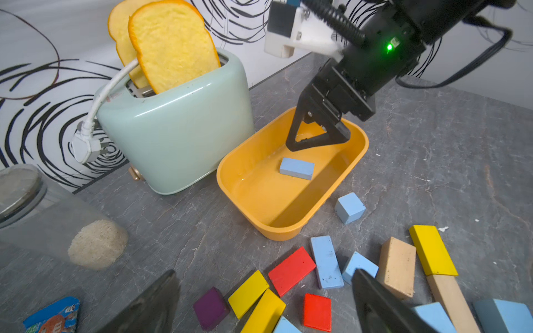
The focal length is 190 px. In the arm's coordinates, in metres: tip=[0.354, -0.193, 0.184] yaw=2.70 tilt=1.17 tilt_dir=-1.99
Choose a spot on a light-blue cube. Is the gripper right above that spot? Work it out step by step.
Light-blue cube: at (350, 208)
Where the gripper would land: (275, 308)
Offset right in the image: about 0.117 m
Offset up in the image: about 0.111 m
Image right, in the arm's axes = (cos(yaw), sin(yaw)) = (cos(2.70), sin(2.70)) = (-0.904, 0.427)
Image up, in the arm's axes = (-sin(yaw), cos(yaw)) = (-0.427, -0.904)
Move = offset right * image right + offset up * image up = 0.117 * (-0.904, 0.427) + 0.111 * (-0.427, -0.904) = (-0.153, -0.050) m
Goal = tip + move = (0.354, -0.193) + (-0.153, -0.050) = (0.201, -0.243) m
Length of the move = sqrt((-0.153)^2 + (-0.050)^2) = 0.161 m
Lined up (within 0.02 m)? 0.161 >= 0.02, so no
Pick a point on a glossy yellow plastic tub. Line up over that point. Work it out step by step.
Glossy yellow plastic tub: at (278, 200)
Where the gripper would land: (275, 308)
Offset right in the image: about 0.011 m
Offset up in the image: about 0.145 m
Image right, in the arm's axes = (cos(yaw), sin(yaw)) = (cos(2.70), sin(2.70)) = (-0.904, 0.427)
Image up, in the arm's axes = (-sin(yaw), cos(yaw)) = (-0.427, -0.904)
Move = offset right * image right + offset up * image up = 0.011 * (-0.904, 0.427) + 0.145 * (-0.427, -0.904) = (-0.072, -0.126) m
Goal = tip + move = (0.354, -0.193) + (-0.072, -0.126) = (0.282, -0.319) m
Length of the move = sqrt((-0.072)^2 + (-0.126)^2) = 0.145 m
Lined up already (within 0.02 m)? 0.145 >= 0.02, so no
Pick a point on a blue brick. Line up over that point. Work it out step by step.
Blue brick: at (295, 168)
Where the gripper would land: (275, 308)
Offset right in the image: about 0.045 m
Offset up in the image: about 0.197 m
Image right, in the arm's axes = (cos(yaw), sin(yaw)) = (cos(2.70), sin(2.70)) = (-0.904, 0.427)
Image up, in the arm's axes = (-sin(yaw), cos(yaw)) = (-0.427, -0.904)
Move = offset right * image right + offset up * image up = 0.045 * (-0.904, 0.427) + 0.197 * (-0.427, -0.904) = (-0.125, -0.159) m
Goal = tip + move = (0.354, -0.193) + (-0.125, -0.159) = (0.229, -0.352) m
Length of the move = sqrt((-0.125)^2 + (-0.159)^2) = 0.202 m
Lined up already (within 0.02 m)? 0.202 >= 0.02, so no
